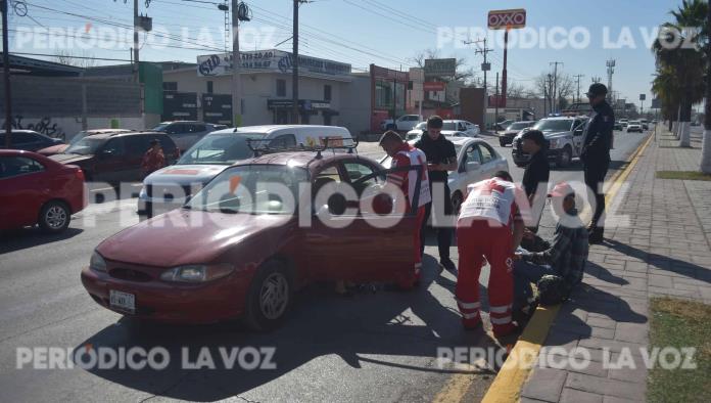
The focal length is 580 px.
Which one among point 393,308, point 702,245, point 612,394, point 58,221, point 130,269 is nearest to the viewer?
point 612,394

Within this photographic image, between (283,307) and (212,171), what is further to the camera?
(212,171)

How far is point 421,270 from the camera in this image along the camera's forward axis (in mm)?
7219

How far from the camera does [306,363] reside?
4508 mm

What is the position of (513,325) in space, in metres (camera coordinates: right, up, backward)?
(1.37, -1.08, -5.06)

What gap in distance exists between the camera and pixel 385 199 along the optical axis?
5852 millimetres

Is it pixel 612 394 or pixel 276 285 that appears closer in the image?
pixel 612 394

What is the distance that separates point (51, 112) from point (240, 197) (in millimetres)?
25446

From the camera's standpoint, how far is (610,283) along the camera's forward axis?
618 centimetres

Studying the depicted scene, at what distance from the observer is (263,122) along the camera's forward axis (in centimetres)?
4359

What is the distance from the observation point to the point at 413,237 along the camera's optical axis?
18.1ft

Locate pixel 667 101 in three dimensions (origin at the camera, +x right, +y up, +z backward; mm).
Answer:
(26431, 8436, -49188)

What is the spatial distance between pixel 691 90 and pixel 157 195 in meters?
34.9

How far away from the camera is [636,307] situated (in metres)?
5.37

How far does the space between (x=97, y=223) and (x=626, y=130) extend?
77925 mm

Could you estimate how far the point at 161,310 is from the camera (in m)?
4.60

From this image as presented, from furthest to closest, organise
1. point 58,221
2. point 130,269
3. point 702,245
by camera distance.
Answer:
point 58,221
point 702,245
point 130,269

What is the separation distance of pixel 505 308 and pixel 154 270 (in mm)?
2918

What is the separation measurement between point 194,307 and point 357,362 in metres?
1.35

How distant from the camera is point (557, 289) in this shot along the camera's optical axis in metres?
5.38

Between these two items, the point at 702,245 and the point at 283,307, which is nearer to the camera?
the point at 283,307

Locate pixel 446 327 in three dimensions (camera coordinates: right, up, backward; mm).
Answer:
(834, -1151, -5301)

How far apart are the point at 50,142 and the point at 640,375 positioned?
21.0 m
